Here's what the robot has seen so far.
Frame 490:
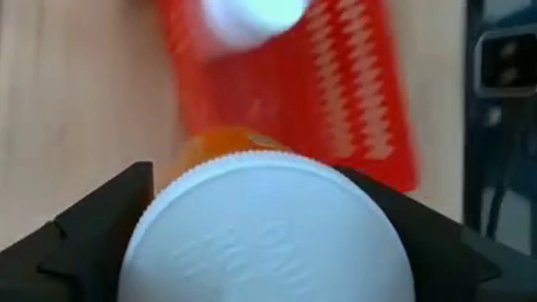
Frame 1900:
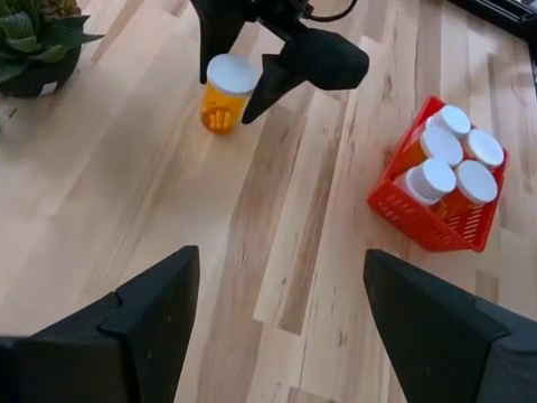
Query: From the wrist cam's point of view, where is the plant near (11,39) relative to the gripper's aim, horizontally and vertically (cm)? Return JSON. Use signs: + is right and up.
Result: {"right_cm": -16.9, "up_cm": 7.7}
